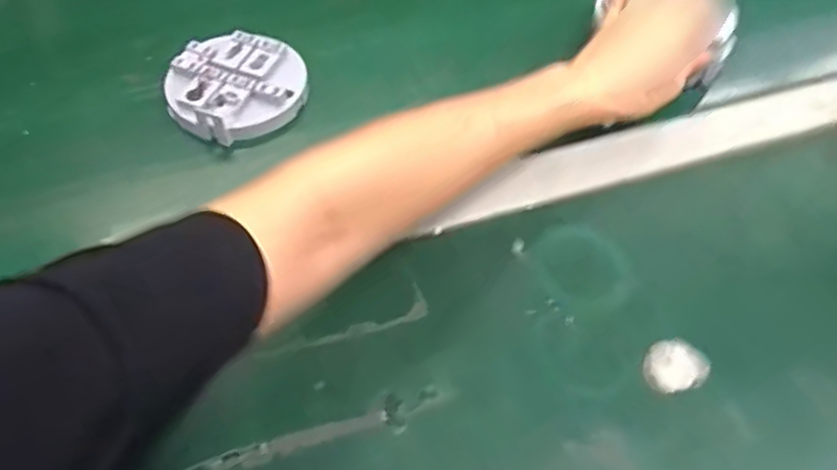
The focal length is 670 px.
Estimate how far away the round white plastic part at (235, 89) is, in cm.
50.6
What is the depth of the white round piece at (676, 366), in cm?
37.6
